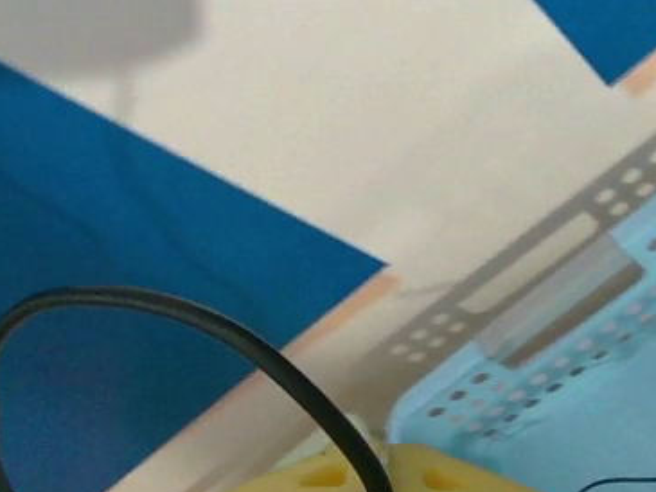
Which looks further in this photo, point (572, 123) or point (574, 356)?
point (574, 356)

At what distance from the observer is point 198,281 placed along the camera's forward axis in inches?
12.21

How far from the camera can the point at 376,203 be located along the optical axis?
0.299 metres

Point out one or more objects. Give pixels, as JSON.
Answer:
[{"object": "black cable", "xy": [96, 298]}]

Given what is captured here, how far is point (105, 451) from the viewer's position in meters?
0.395

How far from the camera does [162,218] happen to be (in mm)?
279

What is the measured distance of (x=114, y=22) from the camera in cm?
21.7

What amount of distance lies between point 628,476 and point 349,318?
156 millimetres

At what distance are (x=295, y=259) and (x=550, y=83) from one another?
13.0cm

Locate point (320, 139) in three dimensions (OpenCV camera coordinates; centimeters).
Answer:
(-0.2, -4.0, 26.7)

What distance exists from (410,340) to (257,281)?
0.343 feet

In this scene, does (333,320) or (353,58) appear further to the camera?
(333,320)

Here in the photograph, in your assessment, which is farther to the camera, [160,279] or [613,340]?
[613,340]

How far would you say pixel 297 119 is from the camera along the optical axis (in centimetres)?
25.8

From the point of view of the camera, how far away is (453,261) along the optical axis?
0.339 meters

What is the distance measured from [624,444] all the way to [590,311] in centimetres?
6.9

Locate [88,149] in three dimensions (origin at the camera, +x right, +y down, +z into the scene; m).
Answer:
(-0.082, -0.033, 0.249)

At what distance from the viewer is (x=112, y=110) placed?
9.41 inches
